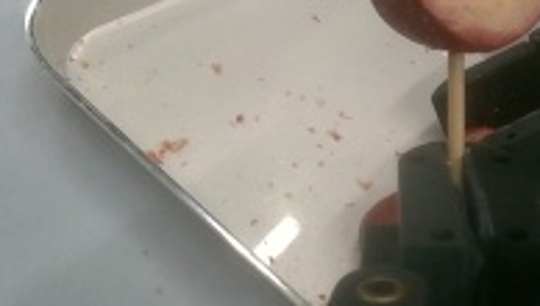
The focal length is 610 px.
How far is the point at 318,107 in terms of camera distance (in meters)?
0.20

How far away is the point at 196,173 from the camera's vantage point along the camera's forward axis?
181 millimetres

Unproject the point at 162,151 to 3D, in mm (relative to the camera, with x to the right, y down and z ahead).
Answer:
(-30, 0, 184)

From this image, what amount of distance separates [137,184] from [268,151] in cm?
3.9

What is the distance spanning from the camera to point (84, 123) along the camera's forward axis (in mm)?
188

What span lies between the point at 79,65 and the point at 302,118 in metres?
0.07

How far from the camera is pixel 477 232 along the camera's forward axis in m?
0.08

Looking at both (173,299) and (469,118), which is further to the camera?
(469,118)

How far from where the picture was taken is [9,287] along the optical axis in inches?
6.15

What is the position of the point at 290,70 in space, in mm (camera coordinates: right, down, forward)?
(8, -28, 213)

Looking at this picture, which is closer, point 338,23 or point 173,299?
point 173,299

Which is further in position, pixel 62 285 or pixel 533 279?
pixel 62 285

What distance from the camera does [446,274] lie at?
0.07m

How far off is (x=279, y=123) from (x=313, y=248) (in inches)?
1.78

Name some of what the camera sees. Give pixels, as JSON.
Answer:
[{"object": "upright skewer", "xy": [452, 101]}]

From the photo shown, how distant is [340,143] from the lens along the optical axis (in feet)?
0.65

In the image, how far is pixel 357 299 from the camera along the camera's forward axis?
6.8 cm

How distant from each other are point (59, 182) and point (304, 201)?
0.216 feet
